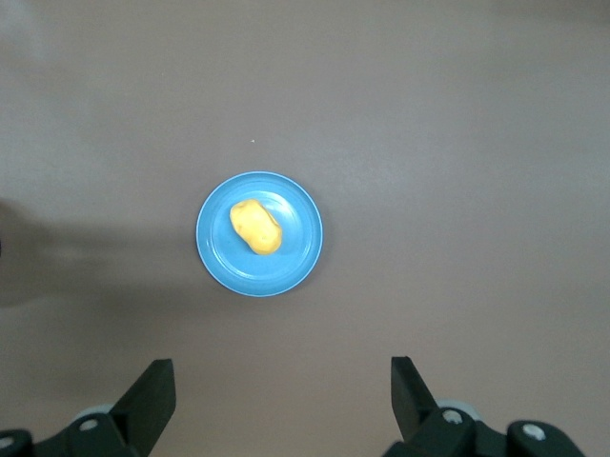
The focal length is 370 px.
pos of the potato relative to cam, x right, y down, z forward, in cm -> [-7.7, -0.9, 54.3]
